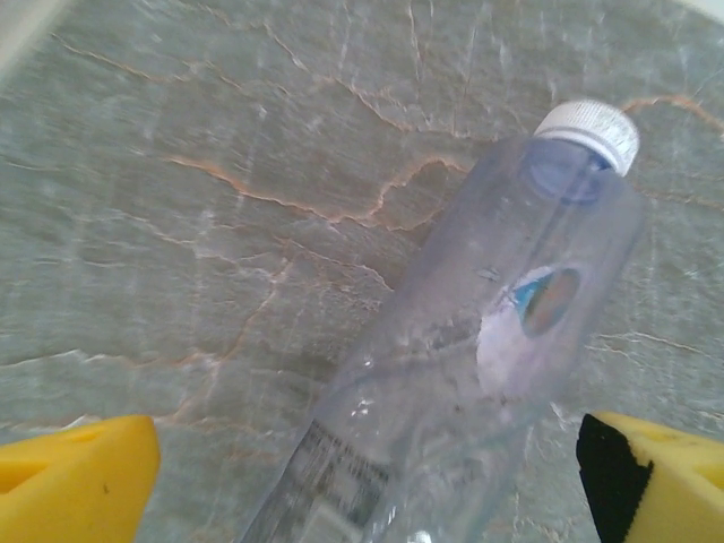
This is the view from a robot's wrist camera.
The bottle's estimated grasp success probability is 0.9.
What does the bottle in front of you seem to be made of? The bottle seems to be made of clear plastic.
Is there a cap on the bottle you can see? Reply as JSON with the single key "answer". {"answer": "yes"}
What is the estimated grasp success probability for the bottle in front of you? The bottle's estimated grasp success probability is 0.9.
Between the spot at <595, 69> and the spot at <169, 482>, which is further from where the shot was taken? It would be the spot at <595, 69>.
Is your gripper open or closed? It is open.
